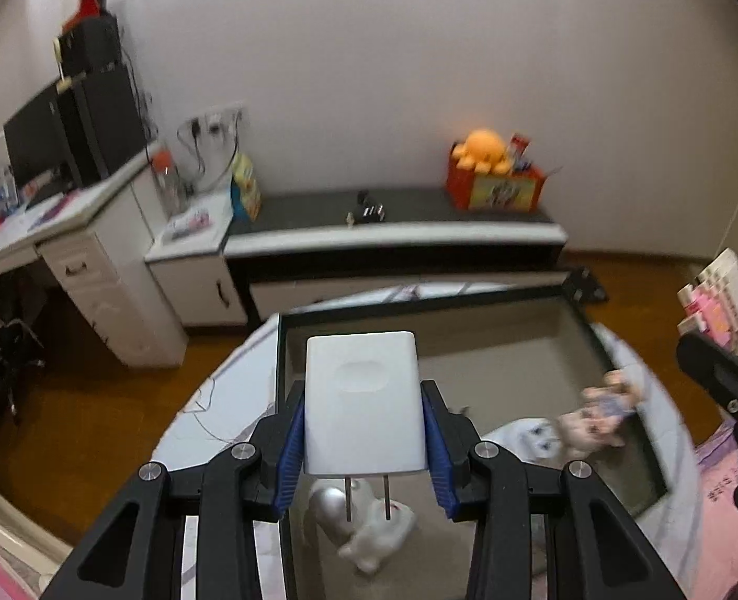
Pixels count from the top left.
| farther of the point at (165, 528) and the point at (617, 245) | The point at (617, 245). |
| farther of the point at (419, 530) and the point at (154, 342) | The point at (154, 342). |
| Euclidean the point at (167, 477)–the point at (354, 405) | 6 centimeters. |
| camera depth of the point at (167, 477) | 6 centimeters. |
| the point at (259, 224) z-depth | 103 centimeters. |
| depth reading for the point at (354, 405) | 10 centimeters. |
